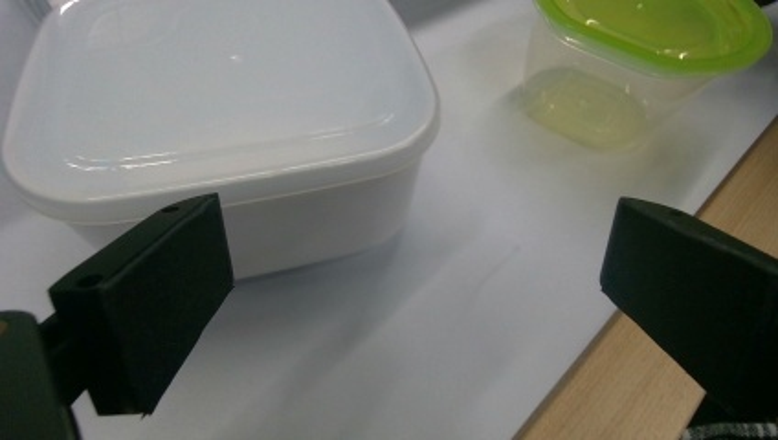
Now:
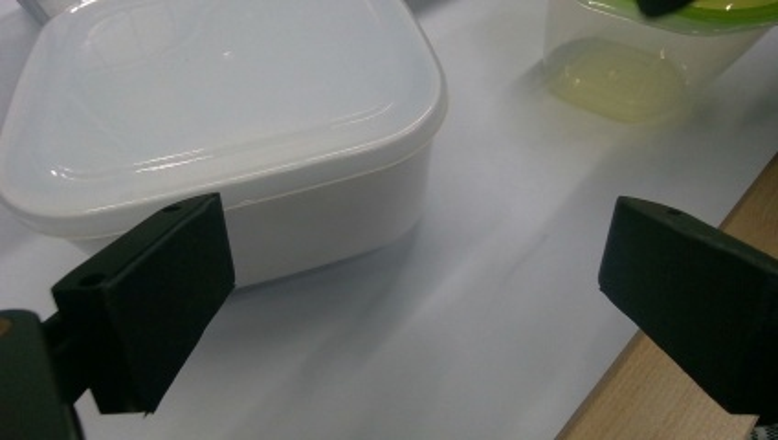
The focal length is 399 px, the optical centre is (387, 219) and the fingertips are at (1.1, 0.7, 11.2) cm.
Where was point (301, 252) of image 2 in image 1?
[293, 250]
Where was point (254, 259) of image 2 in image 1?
[248, 255]
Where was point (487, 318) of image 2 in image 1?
[463, 320]
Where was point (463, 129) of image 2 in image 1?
[446, 143]
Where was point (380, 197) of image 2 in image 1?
[371, 203]
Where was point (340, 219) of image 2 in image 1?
[332, 220]
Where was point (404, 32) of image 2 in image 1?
[400, 47]
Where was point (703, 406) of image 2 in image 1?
[647, 405]
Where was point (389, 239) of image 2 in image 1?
[376, 242]
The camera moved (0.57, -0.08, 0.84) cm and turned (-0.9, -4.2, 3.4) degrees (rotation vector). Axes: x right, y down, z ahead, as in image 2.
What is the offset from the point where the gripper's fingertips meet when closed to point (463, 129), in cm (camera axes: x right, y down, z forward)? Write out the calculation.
In image 1: (446, 143)
Lens distortion: small
Corrected for the turn = (446, 143) rotated by (0.9, 4.2, -3.4) degrees = (472, 131)
Disparity in x = 472 - 463 = 9 px, too small to triangulate
Estimated depth ≈ 19.2 cm
Right of the camera = (x - centre x) * depth / focal length = (463 - 387) * 19.2 / 399 = 3.7 cm
Down from the camera = (y - centre y) * depth / focal length = (129 - 219) * 19.2 / 399 = -4.3 cm
Offset = (right, down, depth) - fingertips = (3.7, -4.3, 19.2) - (1.1, 0.7, 11.2) = (2.6, -5.0, 8.0) cm
Between the fingers? no
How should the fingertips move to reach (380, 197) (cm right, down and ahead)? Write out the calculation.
In image 1: (371, 203)
Lens distortion: small
Corrected for the turn = (371, 203) rotated by (0.9, 4.2, -3.4) degrees = (399, 197)
Disparity in x = 399 - 380 = 19 px
Pixels from centre = 399 - 387 = 12 px
Depth = (focal length * move right - pixels from centre * move ahead) / disparity = (399 * 0.57 - 12 * 0.84) / 19 = (227.43 - 10.08) / 19 = 217.35 / 19 = 11.4 cm
Right of the camera = (x - centre x) * depth / focal length = (380 - 387) * 11.4 / 399 = -0.2 cm
Down from the camera = (y - centre y) * depth / focal length = (197 - 219) * 11.4 / 399 = -0.6 cm
Offset = (right, down, depth) - fingertips = (-0.2, -0.6, 11.4) - (1.1, 0.7, 11.2) = (-1.3, -1.3, 0.2) cm
Between the fingers? maybe
